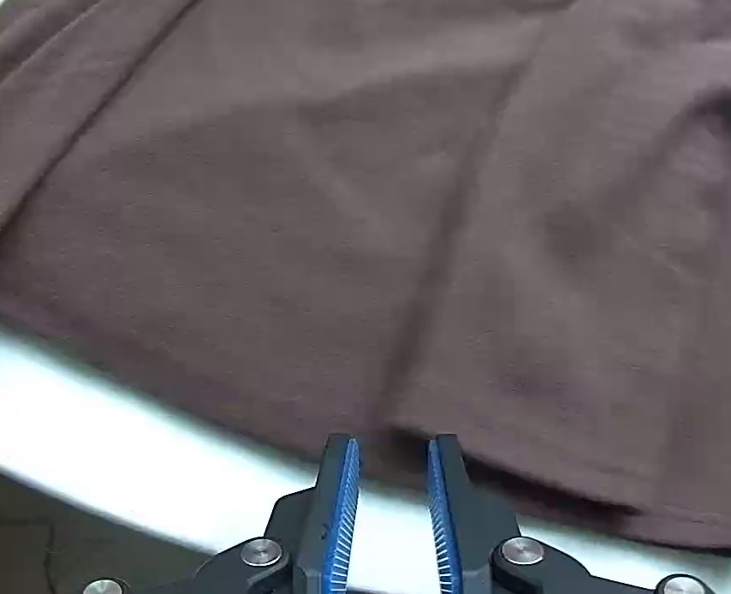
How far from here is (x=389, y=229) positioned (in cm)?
18.6

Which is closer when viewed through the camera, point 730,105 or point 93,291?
point 93,291

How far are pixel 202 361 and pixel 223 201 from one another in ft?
0.184

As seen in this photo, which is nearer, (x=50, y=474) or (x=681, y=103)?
(x=50, y=474)

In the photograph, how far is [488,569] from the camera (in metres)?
0.070

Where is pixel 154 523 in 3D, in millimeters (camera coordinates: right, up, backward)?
(-69, -72, -149)

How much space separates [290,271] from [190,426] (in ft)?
0.203

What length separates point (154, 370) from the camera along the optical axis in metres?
0.163

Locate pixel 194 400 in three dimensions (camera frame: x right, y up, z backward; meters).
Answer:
(-0.056, -0.033, -0.163)

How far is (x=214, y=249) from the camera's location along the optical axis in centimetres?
17.4

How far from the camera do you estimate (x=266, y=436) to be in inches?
6.39

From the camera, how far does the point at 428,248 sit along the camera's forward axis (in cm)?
18.6

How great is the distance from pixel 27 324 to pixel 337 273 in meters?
0.114

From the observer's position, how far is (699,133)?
229 millimetres

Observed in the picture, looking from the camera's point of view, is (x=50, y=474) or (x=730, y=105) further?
(x=730, y=105)

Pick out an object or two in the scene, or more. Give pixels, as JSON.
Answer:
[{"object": "white table", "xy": [80, 400]}, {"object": "large brown garment", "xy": [370, 142]}]

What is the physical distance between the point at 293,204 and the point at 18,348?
4.49 inches

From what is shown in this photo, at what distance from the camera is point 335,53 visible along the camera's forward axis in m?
0.204
